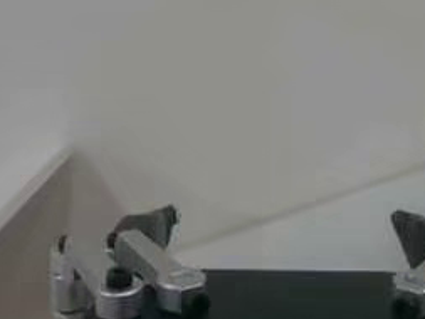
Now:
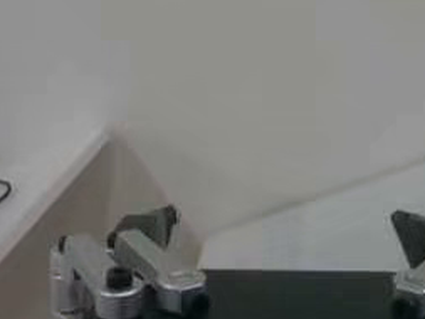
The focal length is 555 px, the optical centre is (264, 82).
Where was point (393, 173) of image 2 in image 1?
[353, 194]
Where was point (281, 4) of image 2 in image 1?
[244, 24]
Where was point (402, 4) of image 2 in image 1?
[363, 26]
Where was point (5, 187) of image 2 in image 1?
out of view
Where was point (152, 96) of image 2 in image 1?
[113, 114]
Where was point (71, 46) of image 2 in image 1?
[31, 62]
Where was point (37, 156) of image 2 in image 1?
out of view
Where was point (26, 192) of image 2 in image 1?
out of view
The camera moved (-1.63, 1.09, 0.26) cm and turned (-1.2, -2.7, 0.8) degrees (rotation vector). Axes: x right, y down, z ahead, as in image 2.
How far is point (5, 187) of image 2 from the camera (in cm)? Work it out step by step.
In image 1: out of view, so can't triangulate
Depth ≈ 67.4 cm
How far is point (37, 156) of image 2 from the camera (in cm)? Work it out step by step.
In image 1: out of view, so can't triangulate
Depth ≈ 75.9 cm
